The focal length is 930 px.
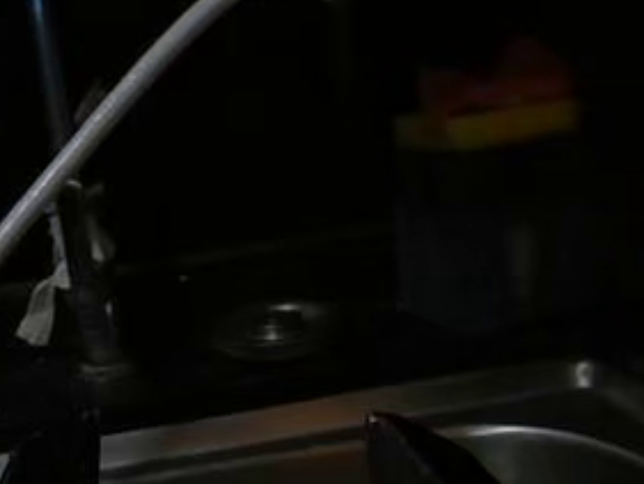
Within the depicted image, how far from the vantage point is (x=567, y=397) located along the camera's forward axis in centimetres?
48.3

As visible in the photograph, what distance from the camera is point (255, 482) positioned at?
0.447m

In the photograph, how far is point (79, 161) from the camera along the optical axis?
37.1cm

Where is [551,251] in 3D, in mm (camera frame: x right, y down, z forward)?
(114, 6, 500)

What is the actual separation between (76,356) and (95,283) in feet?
0.237

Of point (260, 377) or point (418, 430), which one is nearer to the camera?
point (418, 430)

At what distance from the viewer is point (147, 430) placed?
1.499 ft

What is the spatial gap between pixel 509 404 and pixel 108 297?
8.17 inches

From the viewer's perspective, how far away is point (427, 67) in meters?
0.546

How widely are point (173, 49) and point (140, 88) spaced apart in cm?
2.0

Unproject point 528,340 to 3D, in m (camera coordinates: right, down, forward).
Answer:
(0.103, 0.051, 0.499)

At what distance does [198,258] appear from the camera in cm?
54.7

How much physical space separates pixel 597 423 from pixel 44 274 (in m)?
0.306

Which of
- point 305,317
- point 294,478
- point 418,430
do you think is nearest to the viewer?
point 418,430

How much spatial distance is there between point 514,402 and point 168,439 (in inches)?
6.84

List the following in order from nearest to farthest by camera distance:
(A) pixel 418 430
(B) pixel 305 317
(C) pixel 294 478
1. (A) pixel 418 430
2. (C) pixel 294 478
3. (B) pixel 305 317

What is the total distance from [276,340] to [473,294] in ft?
0.344

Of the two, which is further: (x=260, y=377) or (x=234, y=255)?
(x=234, y=255)

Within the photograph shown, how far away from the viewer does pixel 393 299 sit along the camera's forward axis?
21.49 inches

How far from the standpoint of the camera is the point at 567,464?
1.475 feet

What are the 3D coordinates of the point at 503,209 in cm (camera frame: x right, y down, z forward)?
(8.8, -1.5, 49.0)

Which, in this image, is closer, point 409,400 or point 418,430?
point 418,430

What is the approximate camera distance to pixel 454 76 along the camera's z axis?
0.512 metres
